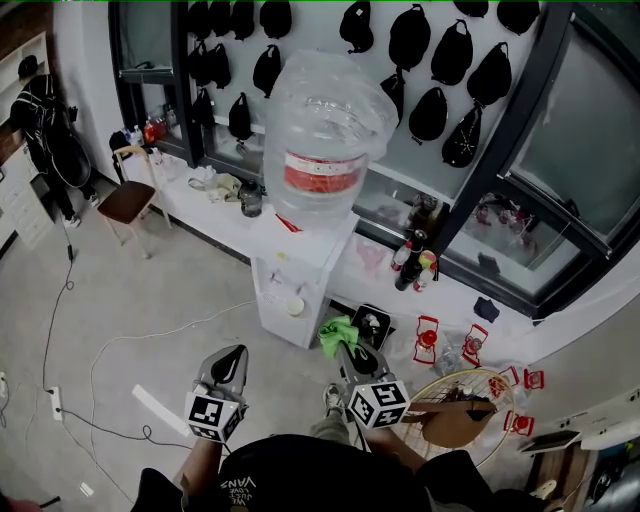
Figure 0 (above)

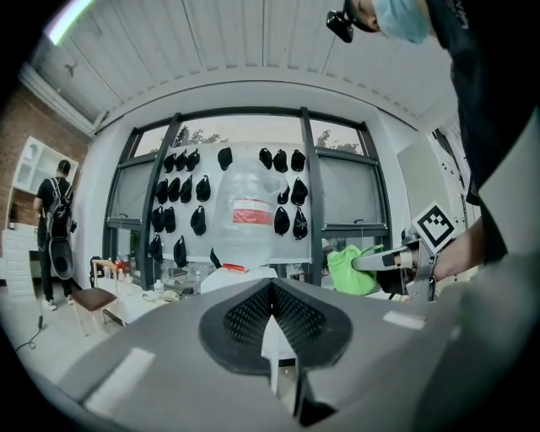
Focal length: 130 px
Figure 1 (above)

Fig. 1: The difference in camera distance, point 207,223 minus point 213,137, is -188 mm.
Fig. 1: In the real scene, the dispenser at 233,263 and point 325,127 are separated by 1843 mm, point to point.
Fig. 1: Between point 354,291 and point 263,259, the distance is 383 mm.
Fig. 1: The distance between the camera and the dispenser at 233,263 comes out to 474 mm.
